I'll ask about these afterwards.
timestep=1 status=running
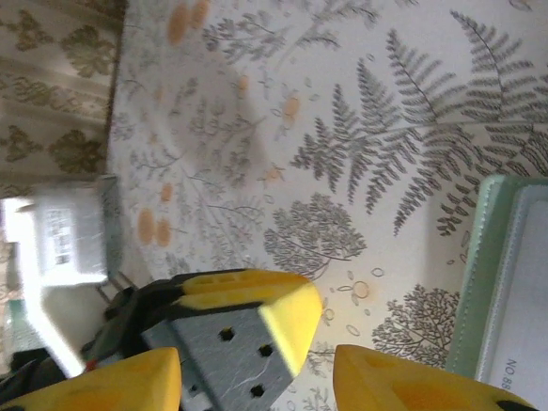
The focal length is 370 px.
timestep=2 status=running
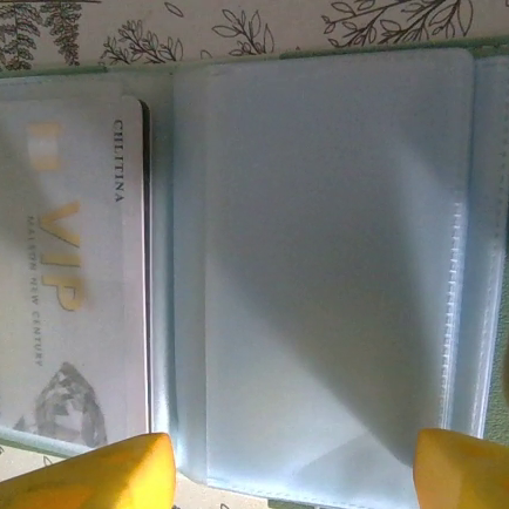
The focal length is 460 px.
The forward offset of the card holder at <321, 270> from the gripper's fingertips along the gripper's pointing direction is 1.8 centimetres.
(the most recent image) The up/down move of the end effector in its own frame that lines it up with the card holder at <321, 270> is 3.3 centimetres up.
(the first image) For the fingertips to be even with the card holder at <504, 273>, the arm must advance 4.6 centimetres.
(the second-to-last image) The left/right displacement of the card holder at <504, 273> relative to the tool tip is 9.4 centimetres to the right.
